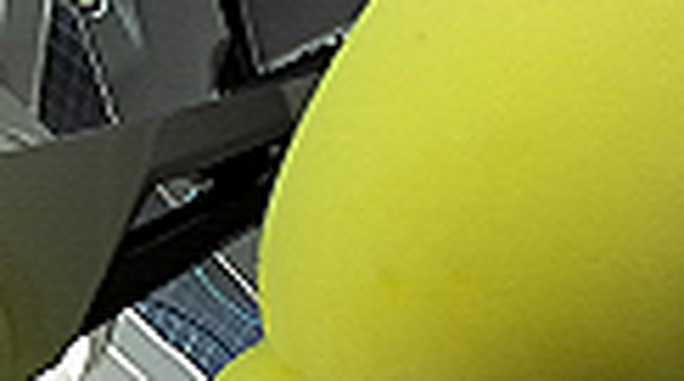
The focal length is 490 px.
(1) Depth reading at the surface at (193, 2)? Give it in centimetres.
Solution: approximately 52.3cm
(2) If I'm looking through this camera, how far away is the surface at (53, 288)? Give it in centimetres.
Solution: approximately 15.6cm
(3) Next: the surface at (114, 81) or the surface at (64, 266), which is closer to the camera?
Solution: the surface at (64, 266)
(4) What's the depth of the surface at (53, 19) in this frame? Give it in centimetres.
Solution: approximately 102.1cm
(5) Please tell me the depth of the surface at (294, 8) as seen from the camera. Give it in centimetres.
Solution: approximately 50.1cm
(6) distance camera the surface at (165, 81)
Give it in centimetres.
Solution: approximately 57.3cm
